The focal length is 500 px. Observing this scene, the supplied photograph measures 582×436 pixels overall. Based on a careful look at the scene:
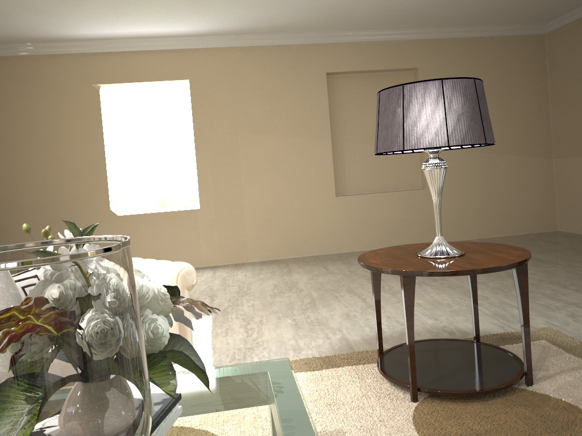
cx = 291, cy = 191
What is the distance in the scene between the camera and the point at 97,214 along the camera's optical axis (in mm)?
5081

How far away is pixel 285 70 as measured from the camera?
17.4 feet

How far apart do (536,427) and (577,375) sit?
473mm

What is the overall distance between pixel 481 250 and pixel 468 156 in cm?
378

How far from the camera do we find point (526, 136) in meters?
5.70

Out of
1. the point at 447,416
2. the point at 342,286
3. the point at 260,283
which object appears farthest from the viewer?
the point at 260,283

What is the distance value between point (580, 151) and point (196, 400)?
5.42 meters

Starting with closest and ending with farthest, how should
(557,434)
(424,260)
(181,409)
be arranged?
(181,409)
(557,434)
(424,260)

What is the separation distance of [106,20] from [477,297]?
3.84 meters

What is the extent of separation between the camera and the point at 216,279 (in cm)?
450

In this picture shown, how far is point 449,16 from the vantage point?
514 cm

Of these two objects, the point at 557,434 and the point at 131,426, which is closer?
the point at 131,426

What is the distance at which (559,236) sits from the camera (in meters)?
5.37

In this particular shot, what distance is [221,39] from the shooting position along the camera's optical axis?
17.0 feet

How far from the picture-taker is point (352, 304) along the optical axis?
332cm

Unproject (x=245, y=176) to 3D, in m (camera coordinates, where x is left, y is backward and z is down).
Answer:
(0.47, -5.28, -0.16)

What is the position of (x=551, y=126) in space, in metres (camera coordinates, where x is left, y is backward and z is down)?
(-2.97, -5.74, -0.74)

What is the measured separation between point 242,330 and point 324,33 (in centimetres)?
351

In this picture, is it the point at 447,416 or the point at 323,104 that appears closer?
the point at 447,416

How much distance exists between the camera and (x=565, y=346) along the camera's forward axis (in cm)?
227

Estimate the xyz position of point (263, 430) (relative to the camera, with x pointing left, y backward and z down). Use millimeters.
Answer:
(342, -6252, 2979)

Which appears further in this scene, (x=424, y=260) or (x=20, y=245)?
(x=424, y=260)

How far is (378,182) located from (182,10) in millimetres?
2733
